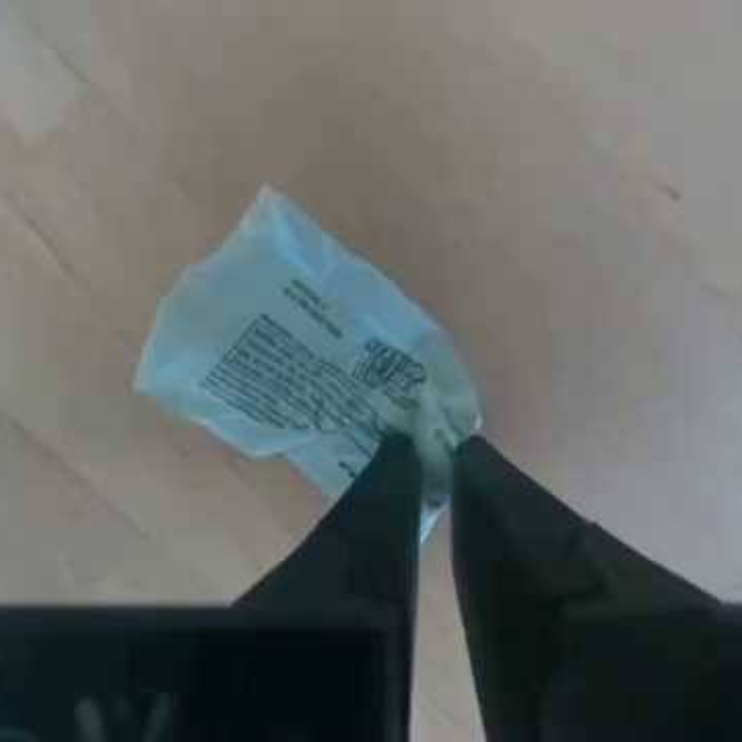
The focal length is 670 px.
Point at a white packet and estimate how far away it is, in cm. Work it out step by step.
Position in the image: (297, 357)
Edges: (274, 453), (379, 272)
Size in pixels = √((379 − 274)² + (453 − 272)²) = 209 px
Actual size ≈ 3.1 cm
Distance from the camera = focal length × actual size ÷ size in pixels = 670 × 3.1 ÷ 209 = 9.9 cm
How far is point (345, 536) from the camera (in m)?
0.070
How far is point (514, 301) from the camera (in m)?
0.092
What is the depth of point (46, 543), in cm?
10.2
